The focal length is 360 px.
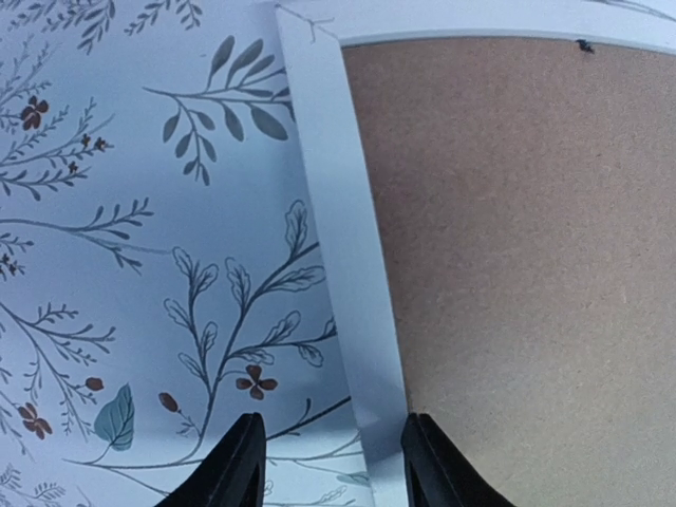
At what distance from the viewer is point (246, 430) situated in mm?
80

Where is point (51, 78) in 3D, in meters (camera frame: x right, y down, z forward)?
(-0.104, -0.063, 0.094)

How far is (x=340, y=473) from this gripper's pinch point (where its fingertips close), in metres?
0.033

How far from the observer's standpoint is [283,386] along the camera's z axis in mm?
107

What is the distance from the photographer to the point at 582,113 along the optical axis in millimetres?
99

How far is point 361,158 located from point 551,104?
69 mm

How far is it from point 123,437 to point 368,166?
13.0 cm

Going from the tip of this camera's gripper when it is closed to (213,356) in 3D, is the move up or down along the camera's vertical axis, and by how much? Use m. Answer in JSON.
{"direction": "up", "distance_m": 0.018}

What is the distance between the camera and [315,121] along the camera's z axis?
96mm

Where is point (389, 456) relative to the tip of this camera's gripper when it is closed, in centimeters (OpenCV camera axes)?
(1.7, 1.6, 0.9)

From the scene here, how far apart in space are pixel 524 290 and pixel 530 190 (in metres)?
0.031

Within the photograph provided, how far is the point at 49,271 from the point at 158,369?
54 mm

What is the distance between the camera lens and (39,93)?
9.4 centimetres

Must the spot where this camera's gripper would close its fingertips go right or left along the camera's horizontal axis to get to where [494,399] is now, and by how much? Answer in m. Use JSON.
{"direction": "right", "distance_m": 0.053}

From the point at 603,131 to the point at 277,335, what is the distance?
13.2 centimetres

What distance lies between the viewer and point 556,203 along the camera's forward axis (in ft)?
0.329

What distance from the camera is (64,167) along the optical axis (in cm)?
9.7

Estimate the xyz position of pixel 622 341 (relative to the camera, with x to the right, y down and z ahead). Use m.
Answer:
(0.110, 0.036, 0.104)

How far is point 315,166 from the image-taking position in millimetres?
97

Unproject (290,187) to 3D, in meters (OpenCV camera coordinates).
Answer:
(-0.013, -0.017, 0.101)

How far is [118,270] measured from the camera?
0.101 metres

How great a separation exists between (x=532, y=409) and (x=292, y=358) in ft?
0.281
